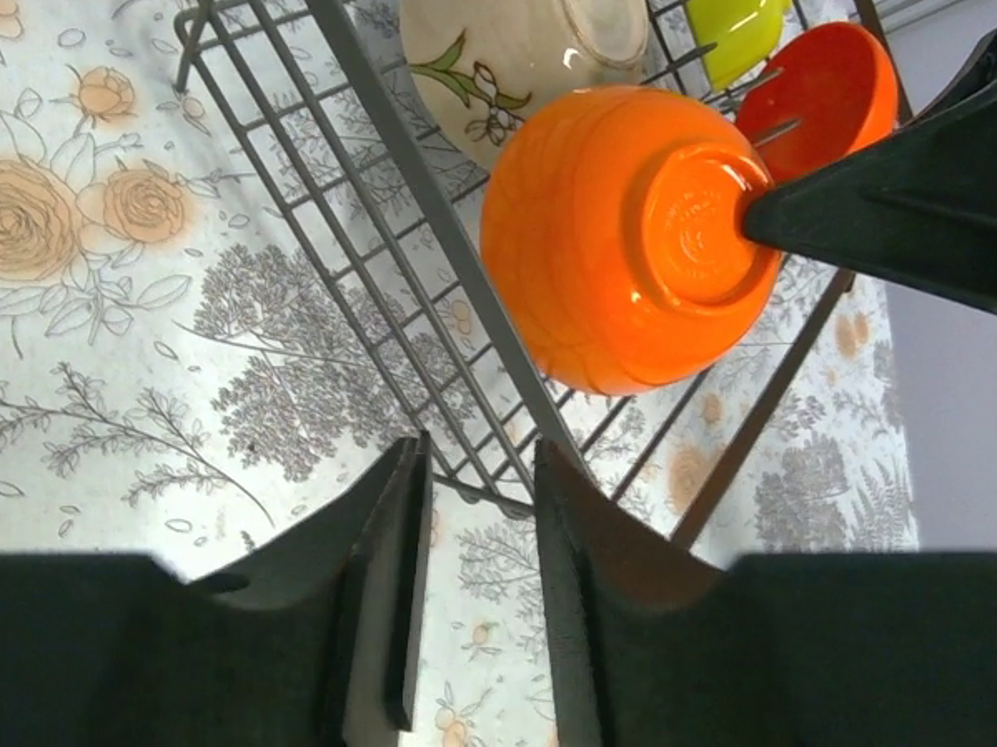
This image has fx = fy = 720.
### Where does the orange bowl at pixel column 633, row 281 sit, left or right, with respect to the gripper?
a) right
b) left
a) right

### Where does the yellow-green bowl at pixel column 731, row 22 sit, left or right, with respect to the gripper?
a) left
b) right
b) right

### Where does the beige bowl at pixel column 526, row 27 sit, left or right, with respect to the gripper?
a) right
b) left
a) right

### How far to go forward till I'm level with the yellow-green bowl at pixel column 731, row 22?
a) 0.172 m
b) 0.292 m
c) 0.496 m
b) 0.292 m

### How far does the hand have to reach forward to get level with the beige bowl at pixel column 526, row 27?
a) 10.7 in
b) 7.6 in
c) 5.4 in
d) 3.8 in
b) 7.6 in

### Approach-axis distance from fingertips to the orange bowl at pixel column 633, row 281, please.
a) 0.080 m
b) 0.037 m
a) 0.080 m

